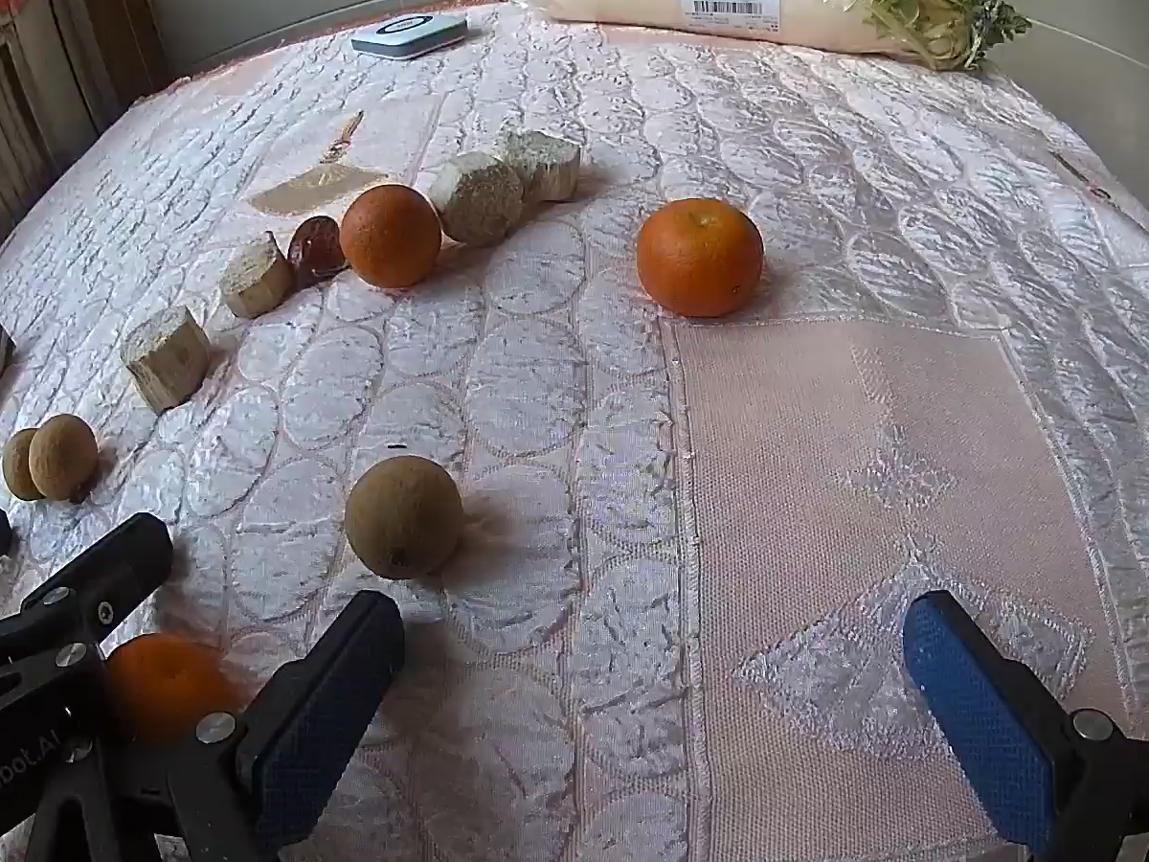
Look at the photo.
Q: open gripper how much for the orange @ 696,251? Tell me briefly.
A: The estimated width of the orange @ 696,251 is 3.3 cm.
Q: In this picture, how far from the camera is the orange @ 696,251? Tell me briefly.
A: The depth of the orange @ 696,251 is 14.2 cm.
